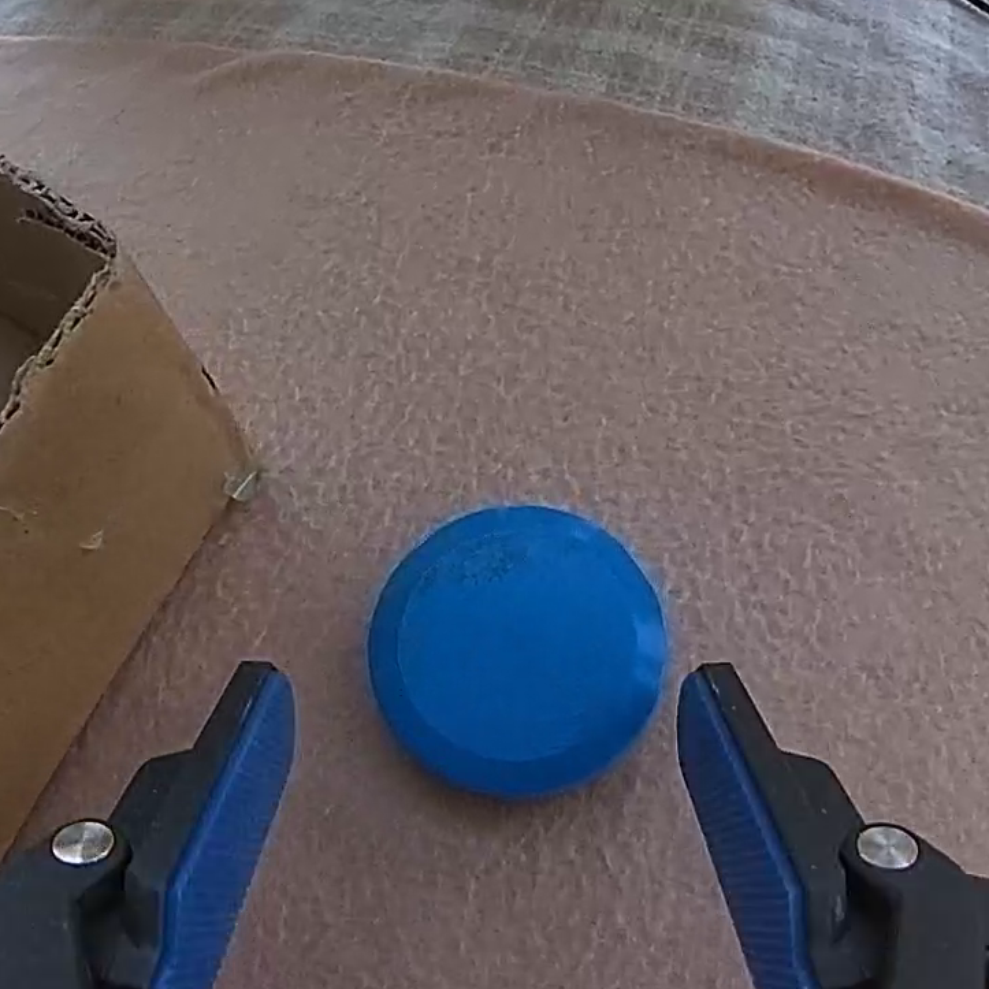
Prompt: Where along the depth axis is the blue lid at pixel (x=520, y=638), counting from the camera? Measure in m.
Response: 0.134

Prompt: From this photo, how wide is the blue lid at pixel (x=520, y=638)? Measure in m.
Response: 0.049

